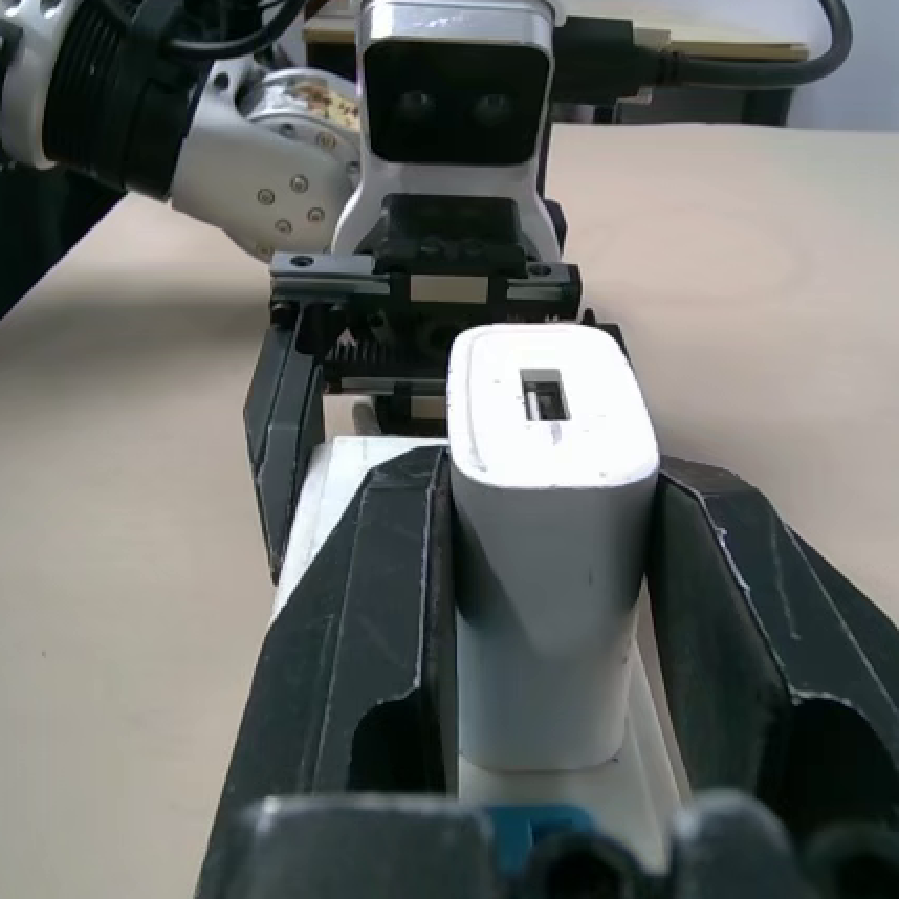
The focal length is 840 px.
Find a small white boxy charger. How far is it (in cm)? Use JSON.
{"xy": [556, 459], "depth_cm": 8.5}
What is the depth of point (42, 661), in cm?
17.5
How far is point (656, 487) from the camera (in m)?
0.089
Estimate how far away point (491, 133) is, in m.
0.188
